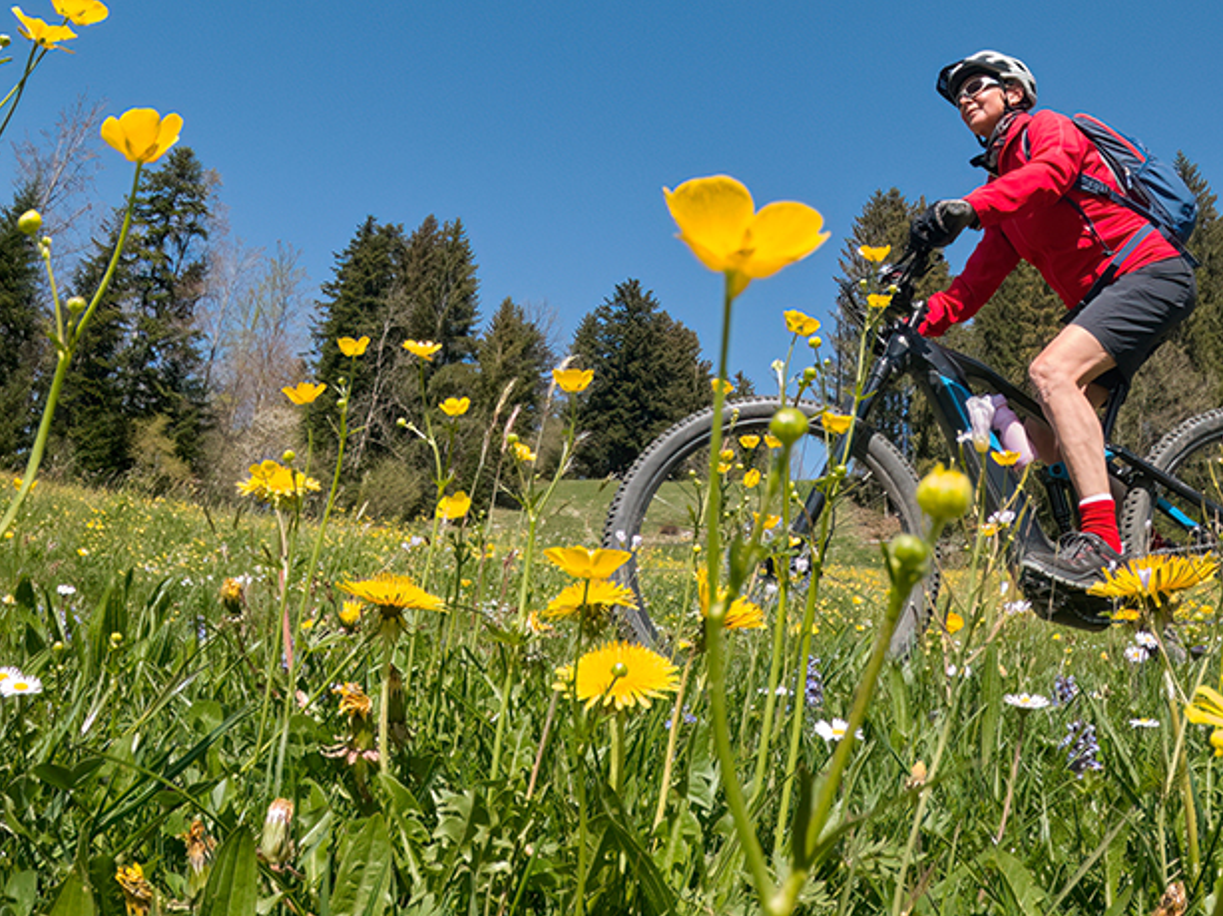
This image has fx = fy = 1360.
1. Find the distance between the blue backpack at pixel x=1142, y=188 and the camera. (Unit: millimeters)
roughly 3293 millimeters
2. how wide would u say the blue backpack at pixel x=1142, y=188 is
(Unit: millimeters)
roughly 290 millimeters
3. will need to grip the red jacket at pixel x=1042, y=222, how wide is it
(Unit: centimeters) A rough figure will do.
roughly 42 centimeters
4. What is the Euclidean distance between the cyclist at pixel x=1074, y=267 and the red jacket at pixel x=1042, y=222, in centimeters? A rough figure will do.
roughly 14 centimeters
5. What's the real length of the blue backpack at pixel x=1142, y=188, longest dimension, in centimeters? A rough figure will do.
roughly 45 centimeters
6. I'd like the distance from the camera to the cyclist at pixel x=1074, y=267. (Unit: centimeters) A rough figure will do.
roughly 334 centimeters
